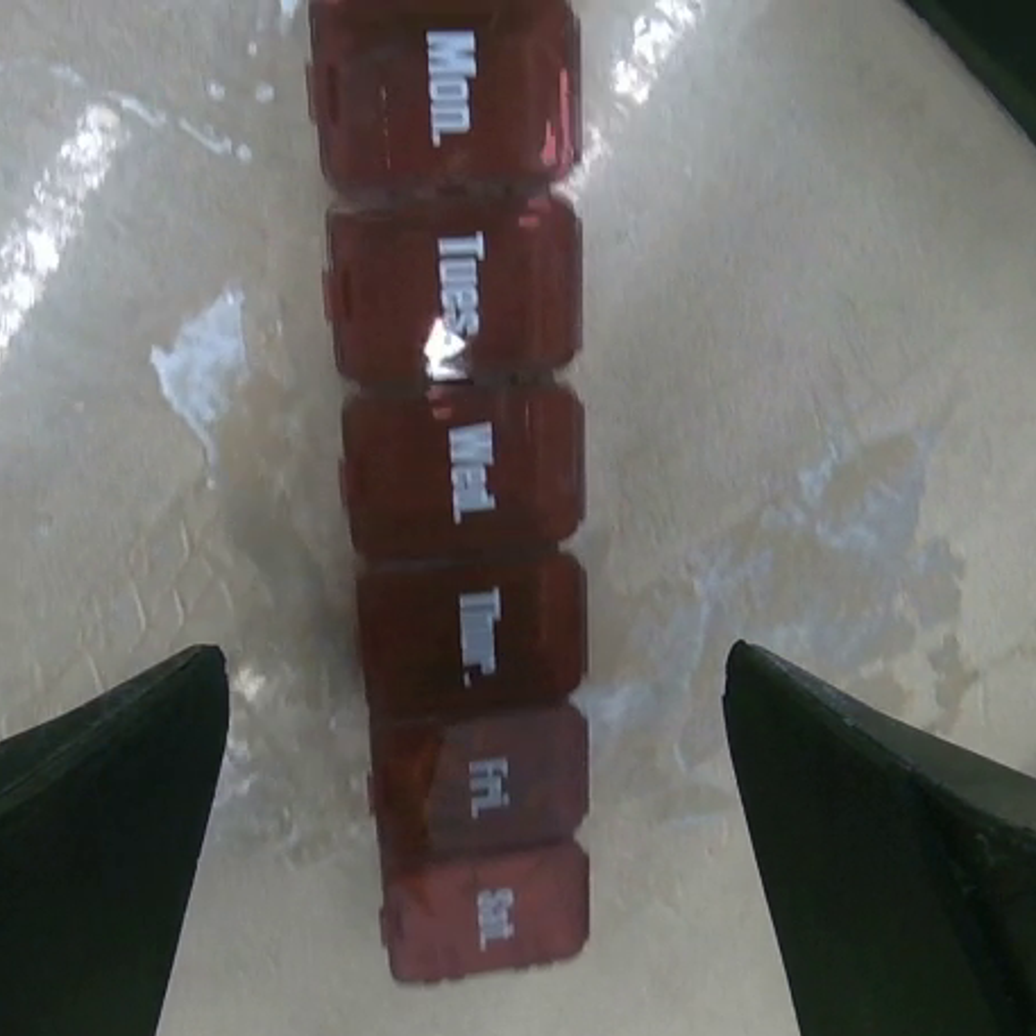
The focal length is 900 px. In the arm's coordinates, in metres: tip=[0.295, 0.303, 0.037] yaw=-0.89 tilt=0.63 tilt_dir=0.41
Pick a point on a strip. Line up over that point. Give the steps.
Strip: pixel (461, 488)
Going straight down, the gripper lands at: (470, 656)
Gap right in the image ≈ -0.002 m
Gap up in the image ≈ 0.029 m
Image right, in the arm's axes = (cos(yaw), sin(yaw)) = (cos(-0.89), sin(-0.89)) = (0.629, -0.777)
Image up, in the arm's axes = (-sin(yaw), cos(yaw)) = (0.777, 0.629)
Move = gap right × image right + gap up × image up = -0.002 × (0.629, -0.777) + 0.029 × (0.777, 0.629) = (0.021, 0.020) m
New position = tip + move = (0.295, 0.303) + (0.021, 0.020) = (0.316, 0.323) m
Distance to move = √(0.021² + 0.020²) = 0.029 m
Lined up before the move (within 0.02 m)? 0.029 ≥ 0.02, so no
